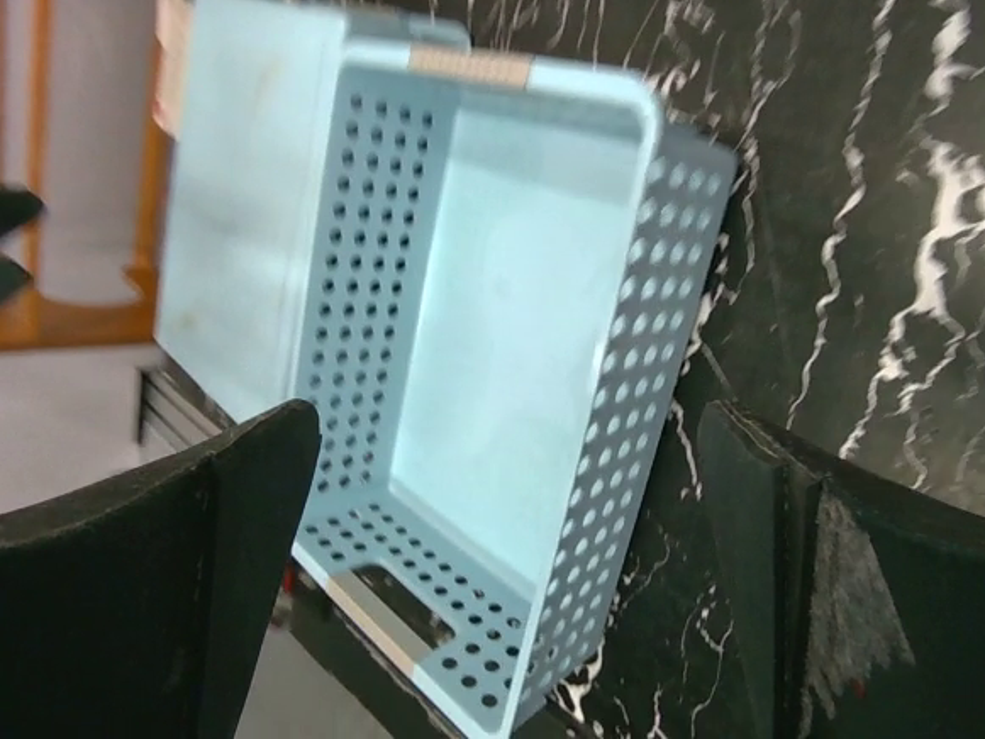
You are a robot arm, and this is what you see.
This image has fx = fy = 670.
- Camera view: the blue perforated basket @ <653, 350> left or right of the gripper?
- Right
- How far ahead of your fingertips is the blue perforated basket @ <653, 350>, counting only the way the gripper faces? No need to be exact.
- ~9 cm
